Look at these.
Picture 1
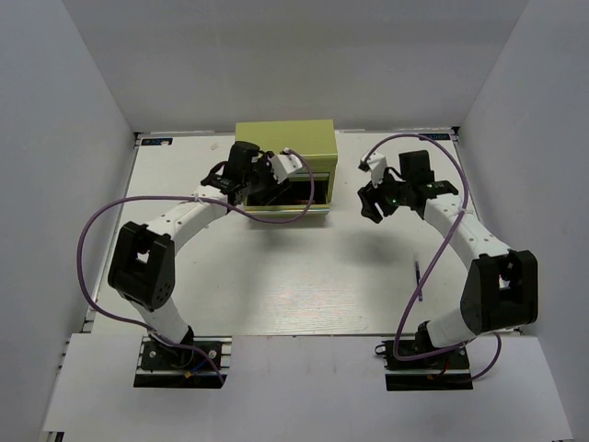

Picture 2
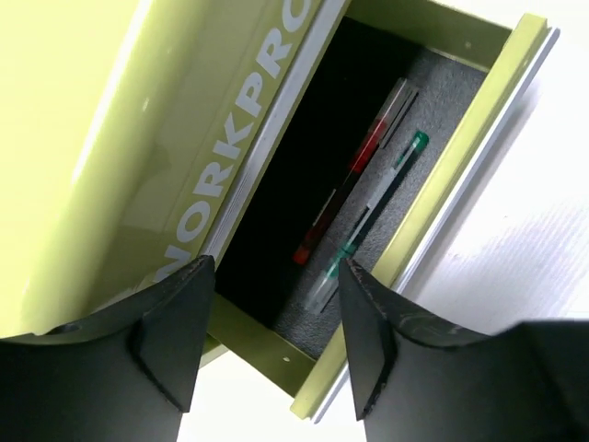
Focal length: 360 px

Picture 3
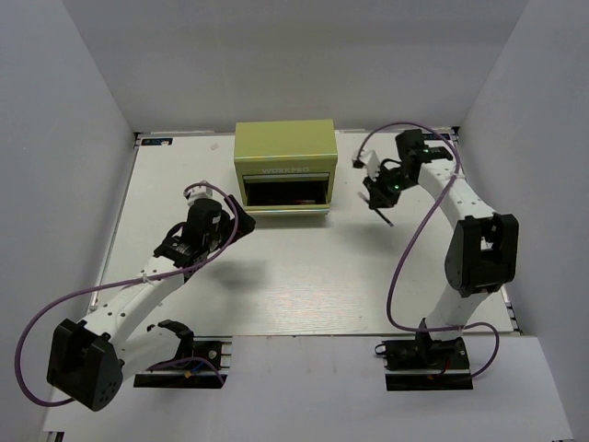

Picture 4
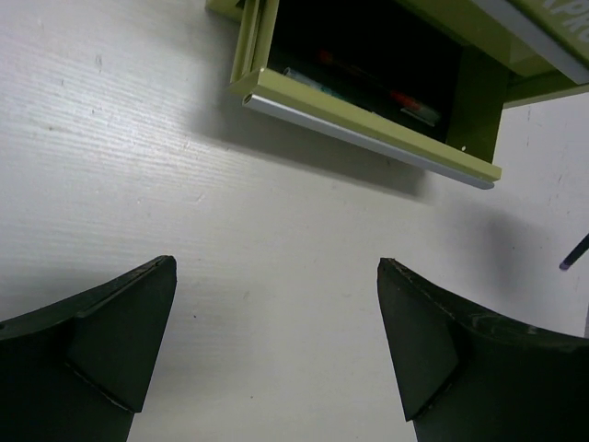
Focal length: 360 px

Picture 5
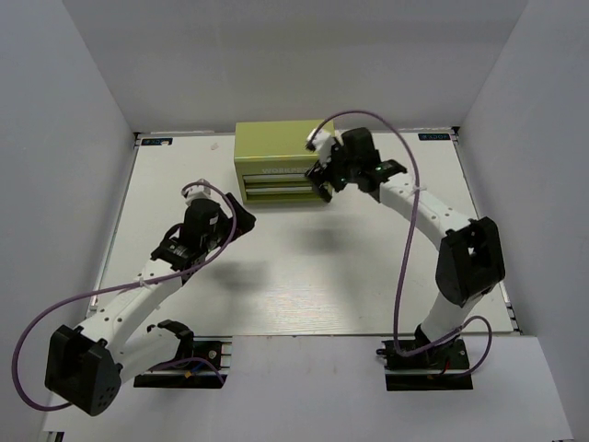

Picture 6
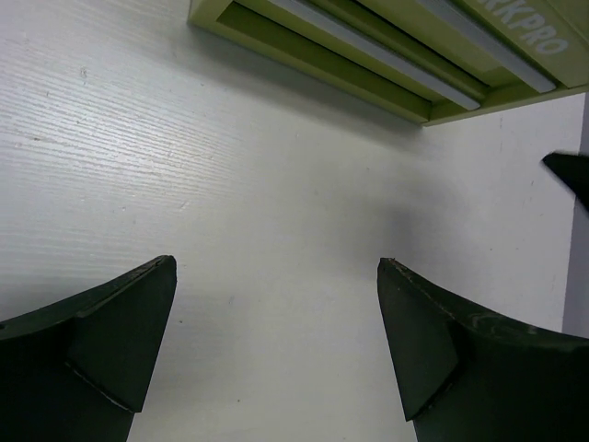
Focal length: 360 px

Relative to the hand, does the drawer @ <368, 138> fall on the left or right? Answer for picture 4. right
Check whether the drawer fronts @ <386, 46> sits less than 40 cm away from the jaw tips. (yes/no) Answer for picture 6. yes
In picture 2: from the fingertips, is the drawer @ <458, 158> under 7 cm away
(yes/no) no
